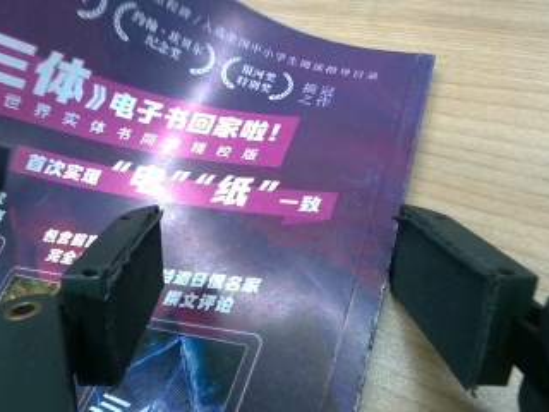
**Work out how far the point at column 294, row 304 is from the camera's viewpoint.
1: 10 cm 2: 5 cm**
1

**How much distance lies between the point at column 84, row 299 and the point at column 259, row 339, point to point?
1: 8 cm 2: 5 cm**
2

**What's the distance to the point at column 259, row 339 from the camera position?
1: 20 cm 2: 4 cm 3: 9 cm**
3

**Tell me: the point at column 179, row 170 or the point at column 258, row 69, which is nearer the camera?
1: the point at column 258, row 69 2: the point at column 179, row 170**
2

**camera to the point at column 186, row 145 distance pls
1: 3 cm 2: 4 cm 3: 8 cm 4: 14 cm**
4

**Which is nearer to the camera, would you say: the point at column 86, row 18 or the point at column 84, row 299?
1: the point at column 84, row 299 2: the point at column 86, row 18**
1

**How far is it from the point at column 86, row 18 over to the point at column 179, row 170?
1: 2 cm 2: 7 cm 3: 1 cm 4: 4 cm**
2

